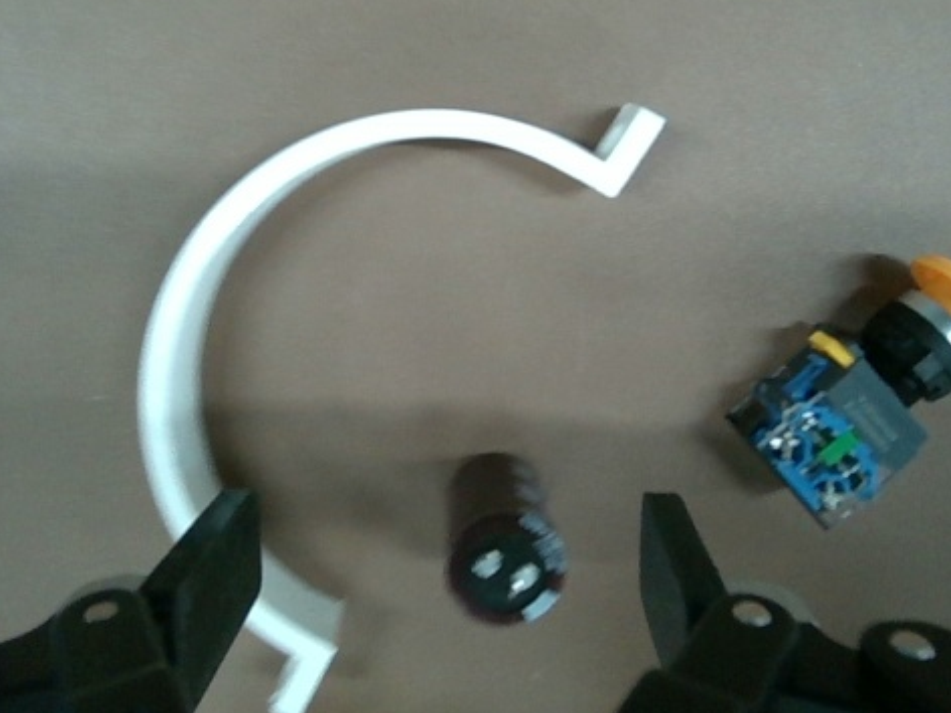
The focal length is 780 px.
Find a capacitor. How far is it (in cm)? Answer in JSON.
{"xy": [506, 564], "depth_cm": 18.9}
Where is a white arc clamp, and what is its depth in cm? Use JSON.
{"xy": [293, 617], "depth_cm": 21.5}
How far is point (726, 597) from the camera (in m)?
0.114
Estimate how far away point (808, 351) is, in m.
0.228
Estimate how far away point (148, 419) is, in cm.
20.5
